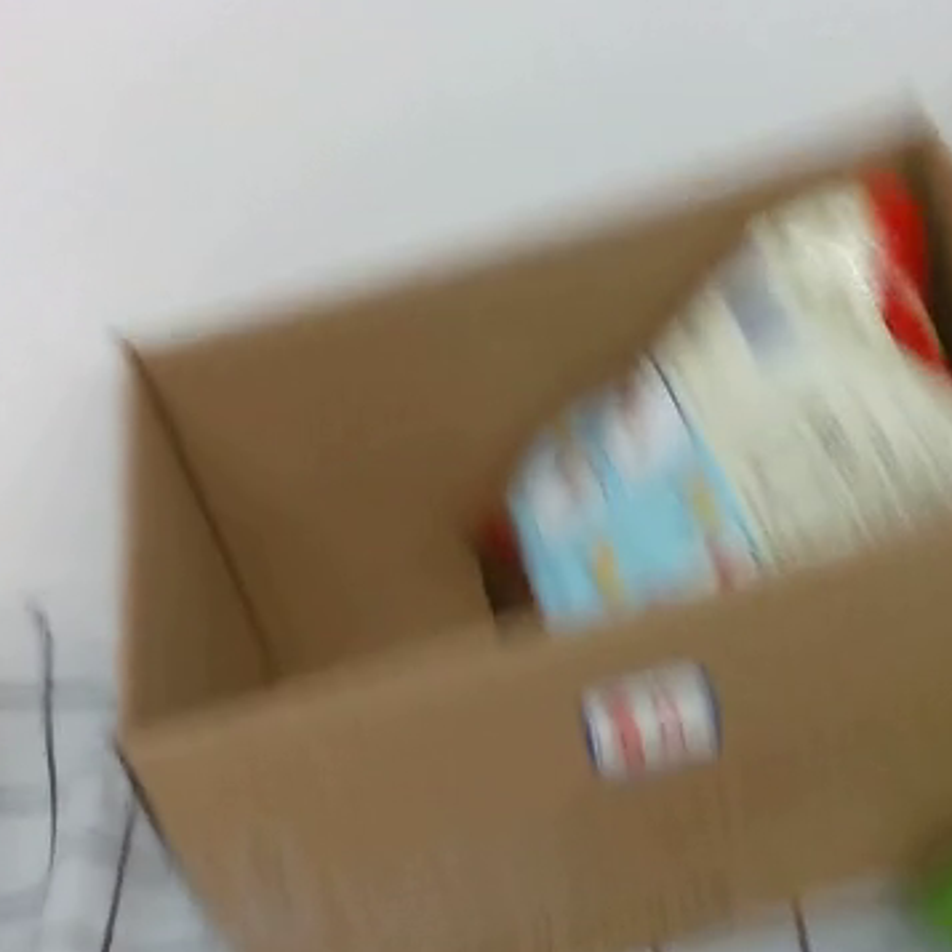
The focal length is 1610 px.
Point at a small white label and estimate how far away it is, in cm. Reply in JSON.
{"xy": [654, 716], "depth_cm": 46.8}
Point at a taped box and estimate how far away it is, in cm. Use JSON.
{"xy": [417, 796], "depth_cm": 46.7}
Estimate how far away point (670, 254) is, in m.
0.611
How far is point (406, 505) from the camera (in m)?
0.656
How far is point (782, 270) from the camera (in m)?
0.585
